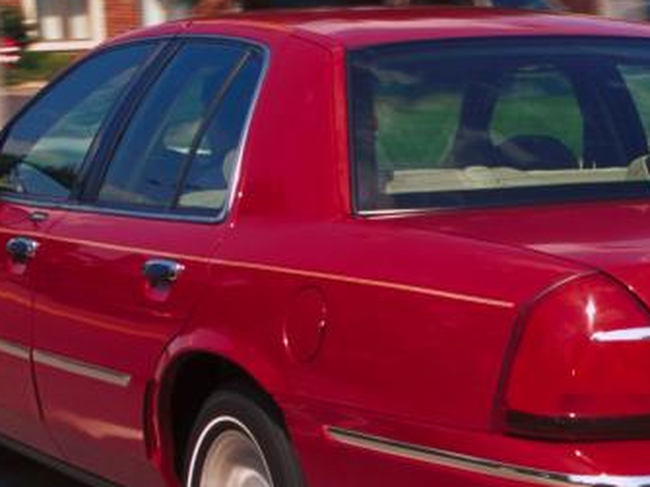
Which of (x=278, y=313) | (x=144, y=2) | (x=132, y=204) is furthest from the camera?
(x=144, y=2)

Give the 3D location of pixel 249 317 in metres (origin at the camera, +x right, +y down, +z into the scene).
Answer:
(-0.17, 0.17, 5.21)

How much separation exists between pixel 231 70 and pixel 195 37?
38 centimetres

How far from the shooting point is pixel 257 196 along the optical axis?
214 inches

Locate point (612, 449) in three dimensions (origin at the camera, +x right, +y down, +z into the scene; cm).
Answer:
(55, 40, 432)

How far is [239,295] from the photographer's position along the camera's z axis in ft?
17.3

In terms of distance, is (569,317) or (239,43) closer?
(569,317)

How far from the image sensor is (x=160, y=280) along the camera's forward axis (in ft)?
18.5

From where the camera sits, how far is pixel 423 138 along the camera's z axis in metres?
5.37

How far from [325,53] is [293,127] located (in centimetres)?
23

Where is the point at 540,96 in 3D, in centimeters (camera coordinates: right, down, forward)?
(54, -37, 563)

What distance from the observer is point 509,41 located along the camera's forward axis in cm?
576

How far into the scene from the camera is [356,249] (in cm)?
497

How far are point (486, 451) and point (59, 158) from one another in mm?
2542

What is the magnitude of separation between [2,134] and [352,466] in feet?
8.73

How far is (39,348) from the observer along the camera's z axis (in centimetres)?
634

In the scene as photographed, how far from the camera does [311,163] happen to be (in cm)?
532

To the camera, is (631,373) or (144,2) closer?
(631,373)

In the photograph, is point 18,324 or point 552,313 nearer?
point 552,313

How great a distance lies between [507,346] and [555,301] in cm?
14

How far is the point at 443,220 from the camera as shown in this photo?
504 cm

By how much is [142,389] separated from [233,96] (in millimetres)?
770

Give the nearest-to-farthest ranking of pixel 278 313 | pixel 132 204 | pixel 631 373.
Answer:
pixel 631 373 → pixel 278 313 → pixel 132 204
